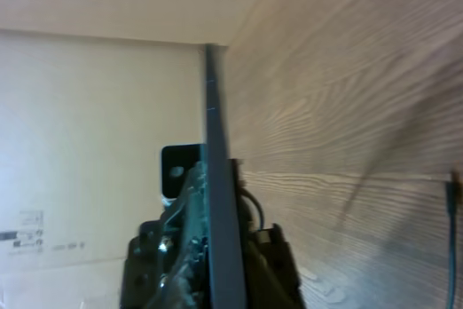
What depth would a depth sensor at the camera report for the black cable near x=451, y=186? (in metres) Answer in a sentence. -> The camera is 0.241 meters from the black cable near x=451, y=186.
